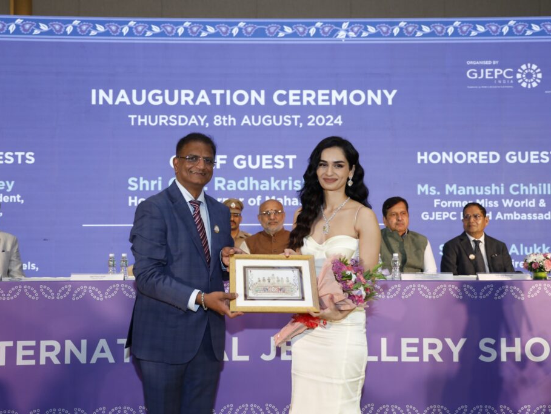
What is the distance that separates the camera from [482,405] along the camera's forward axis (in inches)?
135

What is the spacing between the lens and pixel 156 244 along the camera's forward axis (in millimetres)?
2343

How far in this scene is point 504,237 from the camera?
5.98 metres

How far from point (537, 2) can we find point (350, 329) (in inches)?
211

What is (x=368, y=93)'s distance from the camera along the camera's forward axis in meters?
5.98

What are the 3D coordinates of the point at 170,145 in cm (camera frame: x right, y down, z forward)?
(-98, -57, 596)

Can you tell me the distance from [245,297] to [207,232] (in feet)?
1.06

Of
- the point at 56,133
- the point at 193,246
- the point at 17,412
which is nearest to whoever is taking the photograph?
the point at 193,246

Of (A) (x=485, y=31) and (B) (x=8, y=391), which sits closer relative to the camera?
(B) (x=8, y=391)

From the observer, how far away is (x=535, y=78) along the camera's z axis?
5.96m

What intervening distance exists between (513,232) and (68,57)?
441cm

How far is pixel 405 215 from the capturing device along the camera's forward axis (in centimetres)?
528

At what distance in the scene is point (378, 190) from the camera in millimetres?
6031

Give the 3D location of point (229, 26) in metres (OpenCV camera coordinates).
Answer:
(-0.43, -1.69, 5.98)

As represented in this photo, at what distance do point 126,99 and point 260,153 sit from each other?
1.33 metres

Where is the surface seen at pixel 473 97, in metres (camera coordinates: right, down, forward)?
(1.84, -1.02, 5.98)

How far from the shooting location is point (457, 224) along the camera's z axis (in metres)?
6.03

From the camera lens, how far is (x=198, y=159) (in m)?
2.46

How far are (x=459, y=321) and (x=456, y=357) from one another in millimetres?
193

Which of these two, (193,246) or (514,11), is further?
(514,11)

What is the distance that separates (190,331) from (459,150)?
13.9 ft

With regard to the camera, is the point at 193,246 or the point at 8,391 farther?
the point at 8,391

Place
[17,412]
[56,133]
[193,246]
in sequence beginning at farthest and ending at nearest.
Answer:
1. [56,133]
2. [17,412]
3. [193,246]
